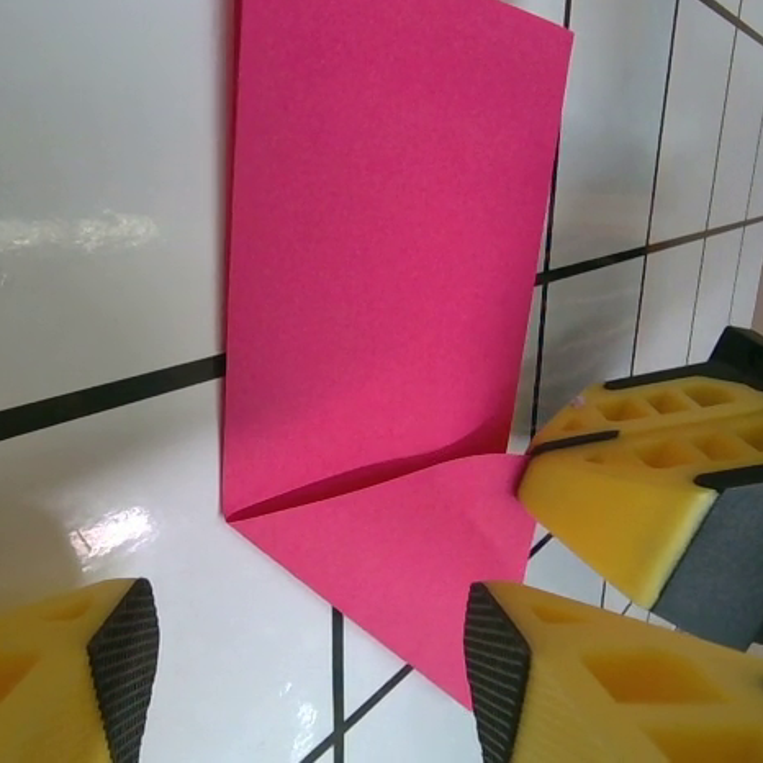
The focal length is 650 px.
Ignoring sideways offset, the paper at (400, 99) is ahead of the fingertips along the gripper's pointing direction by seventy-one millimetres.
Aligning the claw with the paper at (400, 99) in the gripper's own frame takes eighteen millimetres to the right and sixty-four millimetres up.
